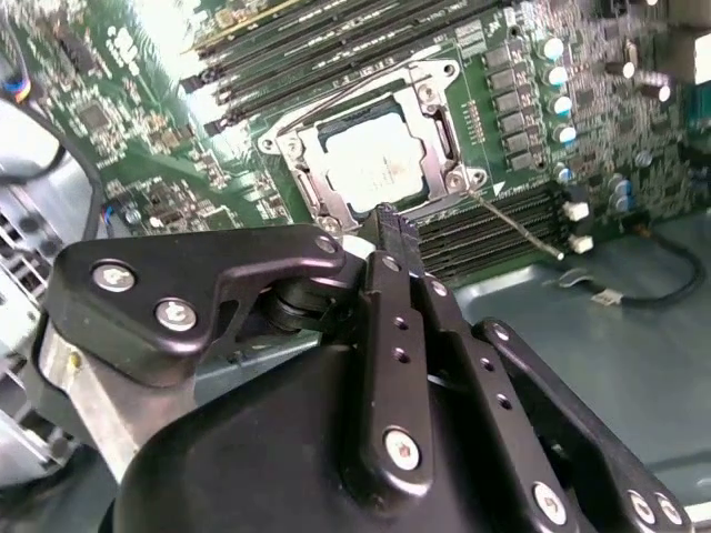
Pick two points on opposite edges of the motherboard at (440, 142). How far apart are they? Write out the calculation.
Physical size ≈ 31.1 cm
Edge pixels: (79, 142), (702, 142)
Size in the image = 702 - 79 = 623 px
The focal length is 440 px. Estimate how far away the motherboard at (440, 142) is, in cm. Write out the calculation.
Depth = focal length × physical size / size in the image = 440 × 31.1 / 623 = 22.0 cm
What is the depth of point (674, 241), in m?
0.224
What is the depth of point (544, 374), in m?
0.107
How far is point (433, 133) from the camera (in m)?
0.212
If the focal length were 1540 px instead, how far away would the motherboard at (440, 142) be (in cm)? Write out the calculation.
Depth = focal length × physical size / size in the image = 1540 × 31.1 / 623 = 76.9 cm
